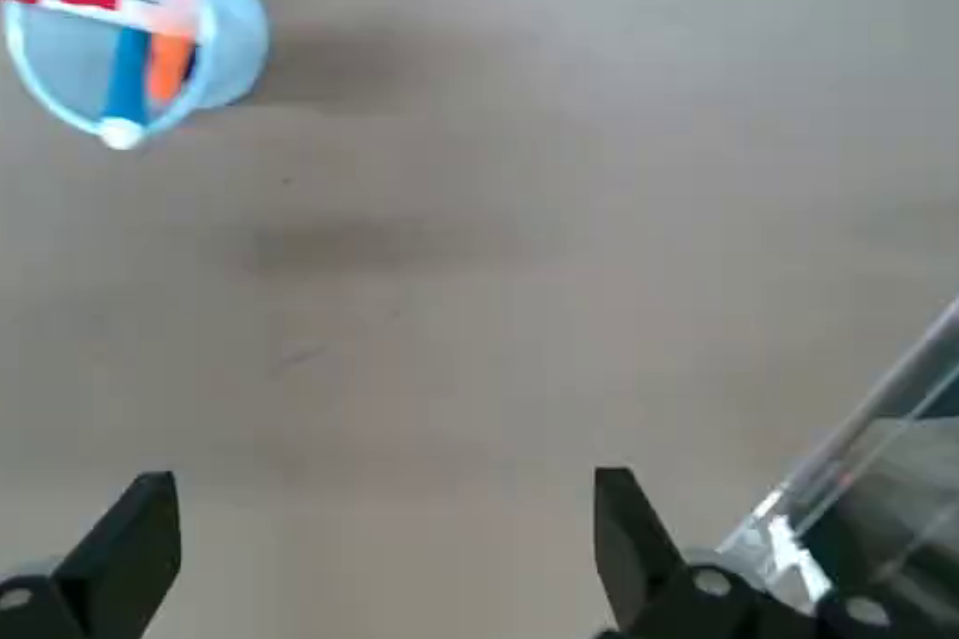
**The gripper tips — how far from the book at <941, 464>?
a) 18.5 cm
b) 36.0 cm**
b

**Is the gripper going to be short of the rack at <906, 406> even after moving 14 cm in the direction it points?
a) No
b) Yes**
b

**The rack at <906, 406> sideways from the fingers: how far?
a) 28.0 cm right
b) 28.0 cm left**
a

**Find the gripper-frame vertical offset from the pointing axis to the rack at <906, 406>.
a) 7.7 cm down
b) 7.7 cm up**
a

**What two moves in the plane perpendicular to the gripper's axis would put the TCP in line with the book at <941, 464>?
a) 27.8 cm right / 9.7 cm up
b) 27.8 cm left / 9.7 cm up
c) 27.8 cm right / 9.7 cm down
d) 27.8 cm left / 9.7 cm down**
c

